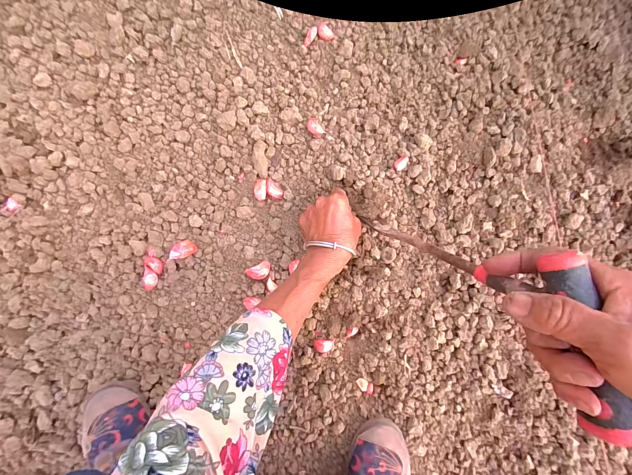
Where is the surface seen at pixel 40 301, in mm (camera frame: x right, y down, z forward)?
(-411, 95, 457)

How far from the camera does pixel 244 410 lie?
25.2 cm

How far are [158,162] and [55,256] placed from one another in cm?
20.8

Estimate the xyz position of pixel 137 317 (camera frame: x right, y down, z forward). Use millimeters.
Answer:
(-267, 120, 458)

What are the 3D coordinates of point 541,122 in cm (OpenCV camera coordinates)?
(35.4, -18.1, 48.1)

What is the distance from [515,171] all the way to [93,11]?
711 millimetres

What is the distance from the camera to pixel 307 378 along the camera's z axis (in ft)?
1.506

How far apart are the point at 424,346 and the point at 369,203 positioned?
23.4cm

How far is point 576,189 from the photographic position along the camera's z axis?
18.89 inches

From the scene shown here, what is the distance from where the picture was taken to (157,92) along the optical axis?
1.572 feet

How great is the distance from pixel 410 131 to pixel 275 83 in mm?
222

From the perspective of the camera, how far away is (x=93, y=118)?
18.58 inches

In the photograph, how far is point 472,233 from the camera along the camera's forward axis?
1.529 ft

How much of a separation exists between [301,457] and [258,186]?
408 millimetres

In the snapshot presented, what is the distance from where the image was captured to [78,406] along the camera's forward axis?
17.59 inches

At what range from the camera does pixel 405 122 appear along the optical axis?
18.83 inches

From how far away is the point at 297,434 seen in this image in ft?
1.488

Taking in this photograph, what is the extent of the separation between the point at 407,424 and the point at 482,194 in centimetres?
36.7
